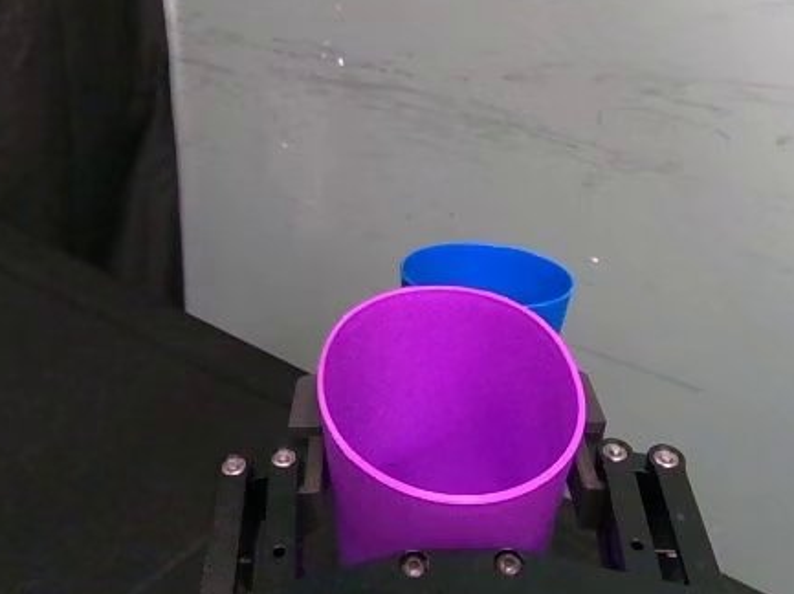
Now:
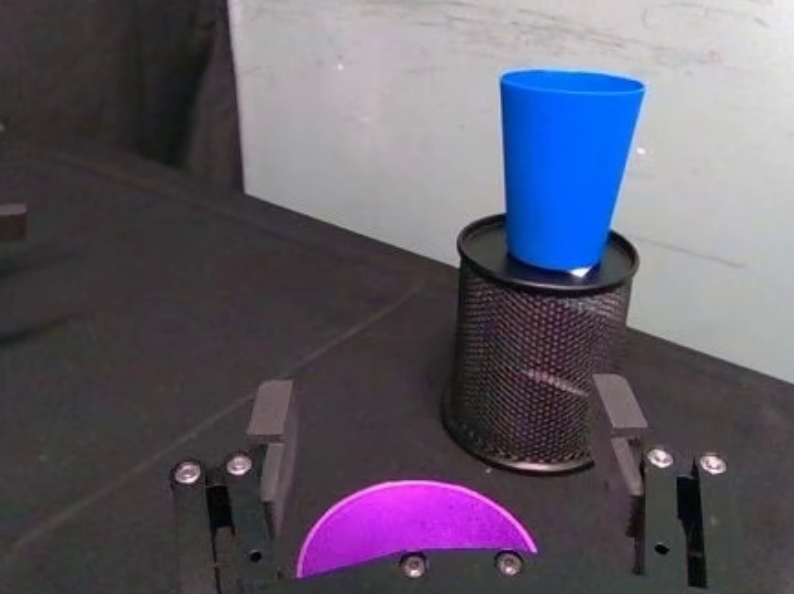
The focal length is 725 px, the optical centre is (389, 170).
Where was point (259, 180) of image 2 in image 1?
[198, 261]
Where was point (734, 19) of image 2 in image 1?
[694, 128]
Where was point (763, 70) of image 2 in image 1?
[724, 184]
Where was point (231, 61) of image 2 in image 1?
[173, 130]
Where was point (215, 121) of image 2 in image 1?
[153, 194]
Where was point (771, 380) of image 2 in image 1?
[729, 582]
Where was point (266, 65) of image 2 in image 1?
[209, 137]
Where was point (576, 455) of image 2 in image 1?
out of view
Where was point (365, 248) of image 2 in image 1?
[284, 380]
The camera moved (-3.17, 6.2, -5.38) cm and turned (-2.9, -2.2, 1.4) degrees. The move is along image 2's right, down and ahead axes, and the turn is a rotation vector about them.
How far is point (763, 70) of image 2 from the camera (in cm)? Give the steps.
Same point in image 1: (724, 184)
Lens distortion: small
With the camera's turn undone = (724, 184) rotated by (2.9, 2.2, -1.4) degrees = (758, 139)
Parallax in y = 139 − 70 = 69 px
Pixels from centre = 139 − 170 = -31 px
Depth = (focal length × move down − pixels from centre × move ahead) / parallax = (725 × 6.2 − (-31) × (-5.38)) / 69 = (4495 − 166.78) / 69 = 4328.22 / 69 = 62.7 cm
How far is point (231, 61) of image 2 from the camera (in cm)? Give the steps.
Same point in image 1: (173, 130)
Lens distortion: small
With the camera's turn undone = (173, 130) rotated by (2.9, 2.2, -1.4) degrees = (201, 99)
Parallax in y = 99 − 61 = 38 px
Pixels from centre = 99 − 170 = -71 px
Depth = (focal length × move down − pixels from centre × move ahead) / parallax = (725 × 6.2 − (-71) × (-5.38)) / 38 = (4495 − 381.98) / 38 = 4113.02 / 38 = 108.2 cm
